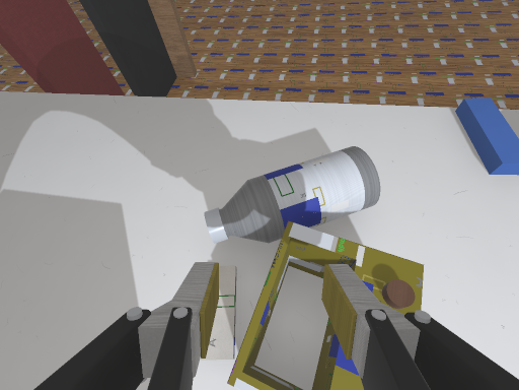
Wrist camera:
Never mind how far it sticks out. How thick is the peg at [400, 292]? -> 15 millimeters
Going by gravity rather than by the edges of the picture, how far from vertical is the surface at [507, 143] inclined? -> 90 degrees
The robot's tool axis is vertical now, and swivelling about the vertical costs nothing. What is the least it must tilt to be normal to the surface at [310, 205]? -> 47 degrees
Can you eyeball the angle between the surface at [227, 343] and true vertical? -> 90 degrees
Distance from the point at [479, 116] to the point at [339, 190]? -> 224 millimeters
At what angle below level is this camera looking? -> 58 degrees
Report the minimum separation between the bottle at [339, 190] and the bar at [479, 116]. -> 146 millimeters
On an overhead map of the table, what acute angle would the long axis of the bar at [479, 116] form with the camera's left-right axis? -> 86 degrees
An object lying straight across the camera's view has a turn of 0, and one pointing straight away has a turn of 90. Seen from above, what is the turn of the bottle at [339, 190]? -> 19 degrees
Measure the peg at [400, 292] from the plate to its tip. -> 8 millimeters
